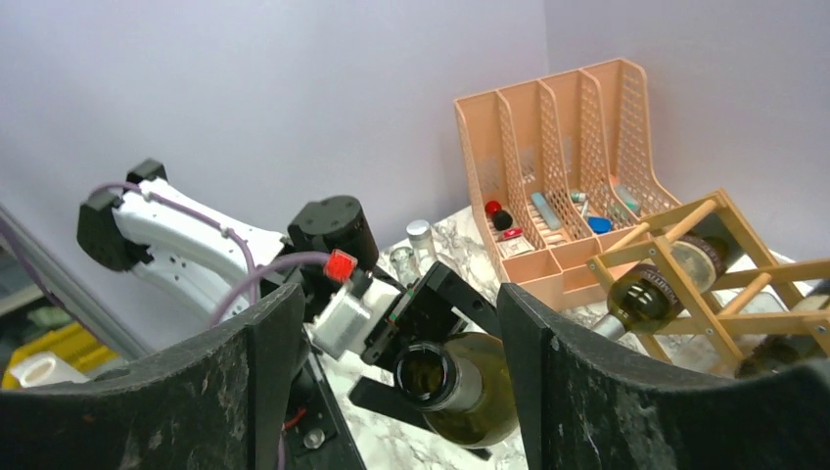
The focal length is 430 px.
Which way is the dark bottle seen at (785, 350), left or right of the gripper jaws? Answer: right
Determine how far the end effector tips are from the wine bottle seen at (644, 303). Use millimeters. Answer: roughly 431 millimetres
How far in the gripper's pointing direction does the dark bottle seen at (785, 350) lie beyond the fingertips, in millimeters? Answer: roughly 94 millimetres
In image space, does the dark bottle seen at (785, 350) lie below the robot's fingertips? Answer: yes
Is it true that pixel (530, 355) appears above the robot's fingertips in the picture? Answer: no
